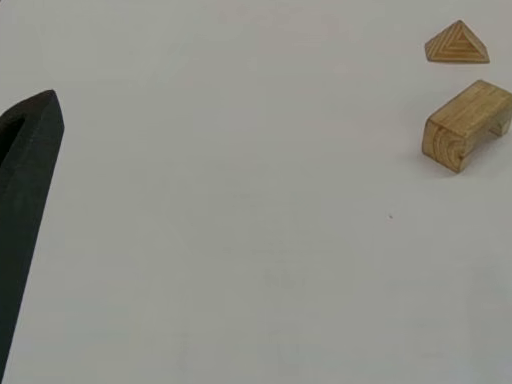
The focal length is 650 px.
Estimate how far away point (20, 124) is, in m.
0.111
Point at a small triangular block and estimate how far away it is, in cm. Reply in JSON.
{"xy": [454, 46], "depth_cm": 50.2}
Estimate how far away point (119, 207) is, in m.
0.392
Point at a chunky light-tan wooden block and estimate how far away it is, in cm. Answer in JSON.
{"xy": [477, 114], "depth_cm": 40.5}
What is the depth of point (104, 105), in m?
0.471
